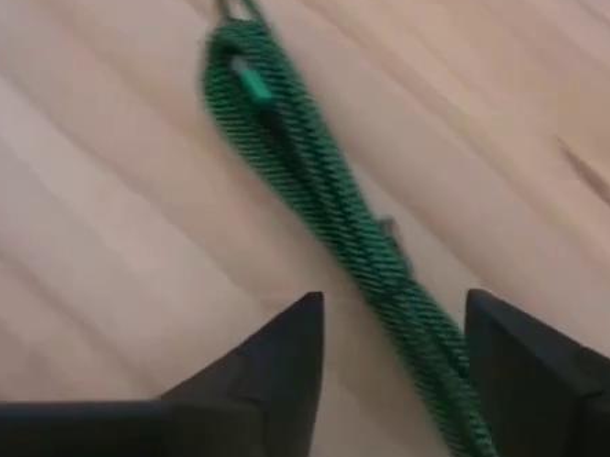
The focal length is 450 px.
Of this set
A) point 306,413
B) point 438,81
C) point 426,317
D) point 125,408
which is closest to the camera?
point 125,408

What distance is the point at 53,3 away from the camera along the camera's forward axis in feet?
0.498

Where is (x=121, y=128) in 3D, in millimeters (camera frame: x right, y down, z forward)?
(-55, -30, 144)

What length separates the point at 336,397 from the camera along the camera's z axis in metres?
0.128

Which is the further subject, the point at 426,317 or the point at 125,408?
the point at 426,317

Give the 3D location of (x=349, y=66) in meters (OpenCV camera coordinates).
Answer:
(0.015, -0.053, 0.146)

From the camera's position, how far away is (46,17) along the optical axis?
0.151 meters

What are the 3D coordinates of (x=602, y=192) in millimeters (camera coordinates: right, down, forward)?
(98, -12, 136)

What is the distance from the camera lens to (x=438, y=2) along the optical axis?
0.149 m

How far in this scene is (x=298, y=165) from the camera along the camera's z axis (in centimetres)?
12.8

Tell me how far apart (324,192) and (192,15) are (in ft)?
0.250

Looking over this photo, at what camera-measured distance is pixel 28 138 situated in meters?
0.144

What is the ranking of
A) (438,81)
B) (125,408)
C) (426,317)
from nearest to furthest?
(125,408) < (426,317) < (438,81)

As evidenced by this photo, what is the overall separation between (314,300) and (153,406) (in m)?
0.062

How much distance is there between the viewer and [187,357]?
13.1 cm

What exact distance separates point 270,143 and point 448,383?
0.083 m

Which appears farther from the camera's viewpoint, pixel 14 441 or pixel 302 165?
pixel 302 165

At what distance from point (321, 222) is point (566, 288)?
8.0 cm

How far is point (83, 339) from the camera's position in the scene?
0.133 metres

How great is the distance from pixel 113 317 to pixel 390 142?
0.097 m

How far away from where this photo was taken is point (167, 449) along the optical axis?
3.7cm

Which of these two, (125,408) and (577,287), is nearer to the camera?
(125,408)

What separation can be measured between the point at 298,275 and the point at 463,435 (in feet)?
0.212
